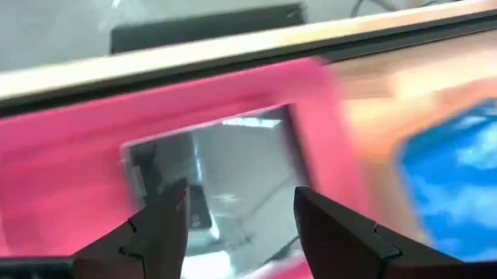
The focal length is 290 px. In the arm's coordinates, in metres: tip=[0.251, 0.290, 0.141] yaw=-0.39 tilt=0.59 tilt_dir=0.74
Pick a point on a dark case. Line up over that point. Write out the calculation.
Dark case: at (224, 186)
Going straight down, the gripper lands at: (188, 200)
Error right in the picture ≈ 0.031 m
Error up in the picture ≈ 0.011 m
Picture right, in the arm's axes = (cos(yaw), sin(yaw)) = (cos(-0.39), sin(-0.39)) = (0.925, -0.380)
Picture up, in the arm's axes = (-sin(yaw), cos(yaw)) = (0.380, 0.925)
Move = error right × picture right + error up × picture up = 0.031 × (0.925, -0.380) + 0.011 × (0.380, 0.925) = (0.033, -0.002) m
Target = tip + move = (0.251, 0.290) + (0.033, -0.002) = (0.284, 0.288) m
Length of the move = √(0.033² + (-0.002)²) = 0.033 m
Lined up before the move (within 0.02 m)? 0.033 ≥ 0.02, so no
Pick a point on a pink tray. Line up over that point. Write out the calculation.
Pink tray: at (47, 174)
Going straight down, the gripper lands at: (188, 200)
Error right in the picture ≈ -0.101 m
Error up in the picture ≈ 0.018 m
Picture right, in the arm's axes = (cos(yaw), sin(yaw)) = (cos(-0.39), sin(-0.39)) = (0.925, -0.380)
Picture up, in the arm's axes = (-sin(yaw), cos(yaw)) = (0.380, 0.925)
Move = error right × picture right + error up × picture up = -0.101 × (0.925, -0.380) + 0.018 × (0.380, 0.925) = (-0.087, 0.055) m
Target = tip + move = (0.251, 0.290) + (-0.087, 0.055) = (0.164, 0.345) m
Length of the move = √((-0.087)² + 0.055²) = 0.103 m
Lined up before the move (within 0.02 m)? 0.103 ≥ 0.02, so no
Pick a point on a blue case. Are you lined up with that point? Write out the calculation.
Blue case: at (456, 174)
Going straight down, the gripper lands at: (188, 200)
Error right in the picture ≈ 0.238 m
Error up in the picture ≈ 0.023 m
Picture right, in the arm's axes = (cos(yaw), sin(yaw)) = (cos(-0.39), sin(-0.39)) = (0.925, -0.380)
Picture up, in the arm's axes = (-sin(yaw), cos(yaw)) = (0.380, 0.925)
Move = error right × picture right + error up × picture up = 0.238 × (0.925, -0.380) + 0.023 × (0.380, 0.925) = (0.229, -0.069) m
Target = tip + move = (0.251, 0.290) + (0.229, -0.069) = (0.480, 0.221) m
Length of the move = √(0.229² + (-0.069)²) = 0.239 m
Lined up (within 0.02 m)? 0.239 ≥ 0.02, so no
